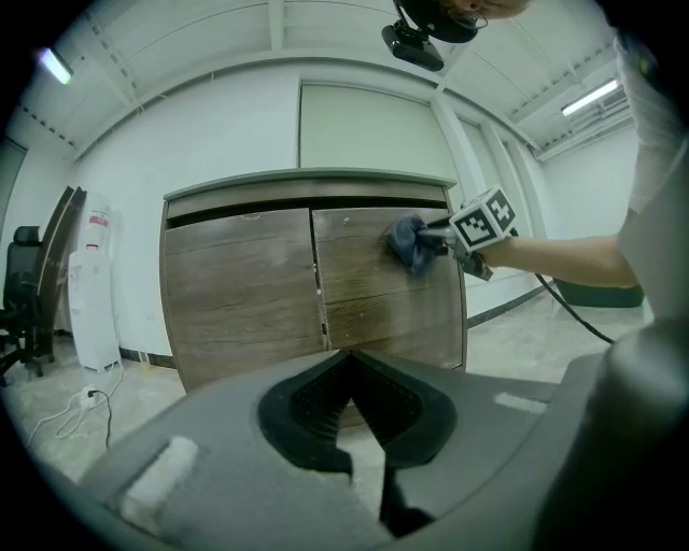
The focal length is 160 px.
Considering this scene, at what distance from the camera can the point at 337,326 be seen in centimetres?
32.1

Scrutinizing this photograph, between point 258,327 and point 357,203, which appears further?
point 357,203

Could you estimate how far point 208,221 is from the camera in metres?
0.285

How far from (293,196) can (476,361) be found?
106.3 cm

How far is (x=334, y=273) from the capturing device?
32.6 centimetres

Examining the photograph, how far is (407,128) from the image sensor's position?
1.210 metres

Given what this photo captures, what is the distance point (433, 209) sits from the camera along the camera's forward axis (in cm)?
37.9

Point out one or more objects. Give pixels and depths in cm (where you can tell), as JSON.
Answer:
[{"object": "black chair", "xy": [23, 290]}, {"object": "blue cloth", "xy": [409, 243], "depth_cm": 32.7}, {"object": "white appliance", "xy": [95, 281]}]

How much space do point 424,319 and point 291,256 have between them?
33.3 cm

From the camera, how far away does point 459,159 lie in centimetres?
120.8

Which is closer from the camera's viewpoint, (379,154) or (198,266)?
(198,266)

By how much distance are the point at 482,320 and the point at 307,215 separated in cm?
139.7

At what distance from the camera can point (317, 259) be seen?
0.323m

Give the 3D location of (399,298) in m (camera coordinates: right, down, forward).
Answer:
(0.124, 0.062, 0.346)

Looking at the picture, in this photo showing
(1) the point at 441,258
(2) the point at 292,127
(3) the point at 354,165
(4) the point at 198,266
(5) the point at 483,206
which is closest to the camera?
(5) the point at 483,206

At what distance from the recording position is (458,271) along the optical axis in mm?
378

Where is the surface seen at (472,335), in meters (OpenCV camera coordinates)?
(0.855, 0.431, 0.877)

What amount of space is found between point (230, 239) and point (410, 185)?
0.442 m
